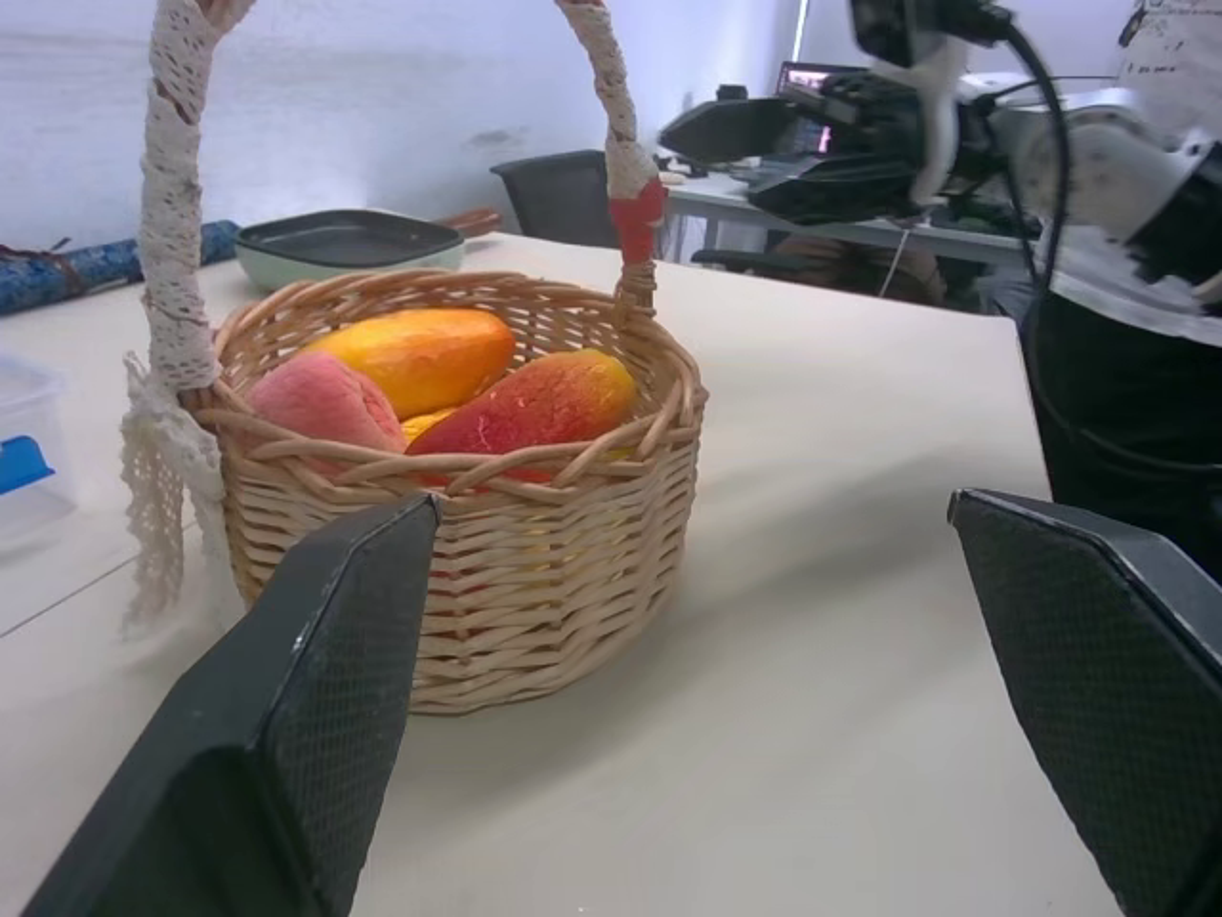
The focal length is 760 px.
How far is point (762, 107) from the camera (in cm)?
34.2
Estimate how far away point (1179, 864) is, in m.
0.062
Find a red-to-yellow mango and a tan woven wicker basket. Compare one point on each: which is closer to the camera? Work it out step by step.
Red-to-yellow mango: pixel (430, 358), depth ≈ 32.3 cm
Tan woven wicker basket: pixel (558, 554), depth ≈ 23.6 cm
Comparison: 23.6 < 32.3
Closer to the camera: tan woven wicker basket
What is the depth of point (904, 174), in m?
0.337
